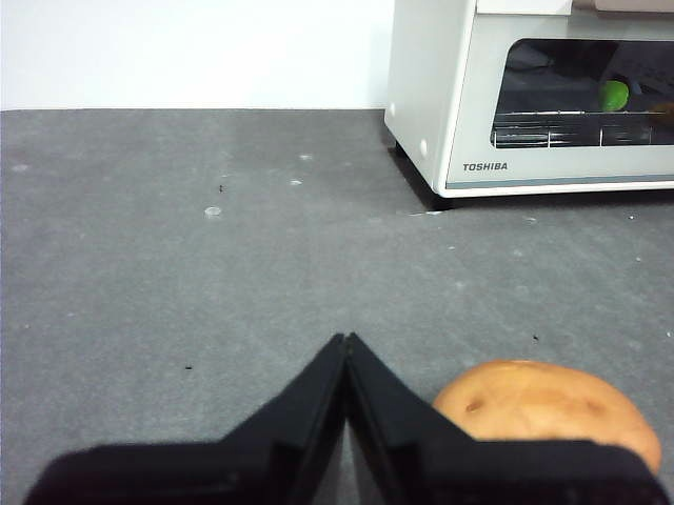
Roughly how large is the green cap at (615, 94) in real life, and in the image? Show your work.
Actual size ≈ 2.5 cm
Opposite edges: (615, 80), (615, 110)
Size in pixels = 110 - 80 = 30 px
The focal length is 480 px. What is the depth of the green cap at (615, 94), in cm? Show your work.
Depth = focal length · actual size / size in pixels = 480 · 2.5 / 30 = 40.0 cm
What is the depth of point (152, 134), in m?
0.592
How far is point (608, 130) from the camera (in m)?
0.416
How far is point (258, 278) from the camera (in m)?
0.348
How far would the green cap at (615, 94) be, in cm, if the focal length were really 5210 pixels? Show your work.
Depth = focal length · actual size / size in pixels = 5210 · 2.5 / 30 = 434.2 cm
